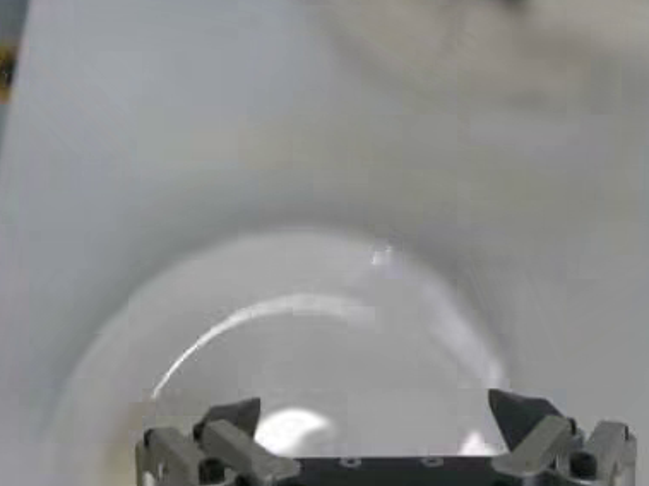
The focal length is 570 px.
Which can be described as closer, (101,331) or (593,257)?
(101,331)

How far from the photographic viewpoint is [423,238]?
42.6cm

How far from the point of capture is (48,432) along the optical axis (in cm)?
35.6

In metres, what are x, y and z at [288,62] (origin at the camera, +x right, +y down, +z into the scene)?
(-0.025, -0.130, 0.419)

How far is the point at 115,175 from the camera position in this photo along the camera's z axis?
15.09 inches

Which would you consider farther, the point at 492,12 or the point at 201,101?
the point at 201,101

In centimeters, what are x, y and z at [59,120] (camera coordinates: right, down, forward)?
(-17.2, -7.9, 38.0)

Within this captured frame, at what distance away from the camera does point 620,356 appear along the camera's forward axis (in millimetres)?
452

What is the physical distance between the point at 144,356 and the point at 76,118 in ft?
0.53

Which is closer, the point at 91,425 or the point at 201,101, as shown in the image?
the point at 91,425

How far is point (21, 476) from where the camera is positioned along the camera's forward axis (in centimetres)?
35.0

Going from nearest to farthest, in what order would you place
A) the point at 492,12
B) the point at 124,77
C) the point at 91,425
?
1. the point at 492,12
2. the point at 91,425
3. the point at 124,77

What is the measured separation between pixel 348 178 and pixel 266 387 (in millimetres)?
161

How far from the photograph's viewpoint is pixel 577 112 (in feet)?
1.54

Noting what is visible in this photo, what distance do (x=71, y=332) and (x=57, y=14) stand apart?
21.0 centimetres

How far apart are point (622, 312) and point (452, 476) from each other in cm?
37.5

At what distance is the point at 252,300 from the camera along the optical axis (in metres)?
0.38

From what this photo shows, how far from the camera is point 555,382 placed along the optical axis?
1.433 ft

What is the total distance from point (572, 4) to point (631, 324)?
0.31 metres

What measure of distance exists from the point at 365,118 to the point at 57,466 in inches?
12.20

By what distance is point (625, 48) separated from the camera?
0.822ft

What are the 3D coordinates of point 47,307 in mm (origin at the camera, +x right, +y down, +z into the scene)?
(-176, 41, 364)

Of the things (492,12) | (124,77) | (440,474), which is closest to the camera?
(440,474)
